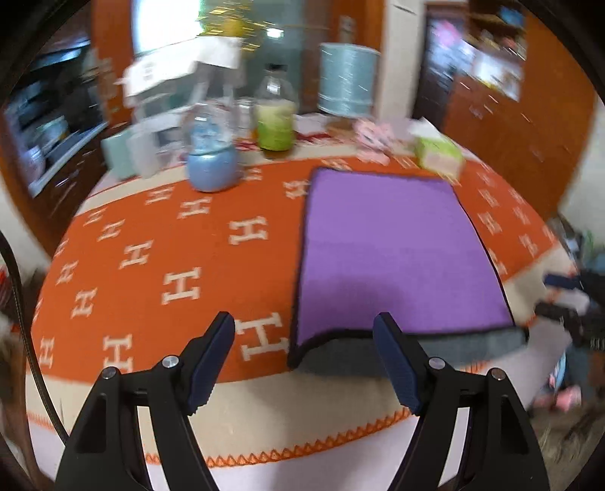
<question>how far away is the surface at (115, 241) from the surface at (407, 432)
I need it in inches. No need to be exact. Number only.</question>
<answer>18</answer>
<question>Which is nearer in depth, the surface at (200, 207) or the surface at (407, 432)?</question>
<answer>surface at (407, 432)</answer>
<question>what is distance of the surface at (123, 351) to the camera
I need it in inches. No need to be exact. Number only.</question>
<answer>7</answer>
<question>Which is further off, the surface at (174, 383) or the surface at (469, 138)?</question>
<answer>surface at (469, 138)</answer>
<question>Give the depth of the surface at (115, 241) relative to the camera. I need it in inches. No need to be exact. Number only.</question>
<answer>11</answer>
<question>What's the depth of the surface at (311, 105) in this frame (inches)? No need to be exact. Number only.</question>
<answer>28</answer>
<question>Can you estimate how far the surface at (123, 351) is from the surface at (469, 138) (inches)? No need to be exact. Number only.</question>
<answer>98</answer>
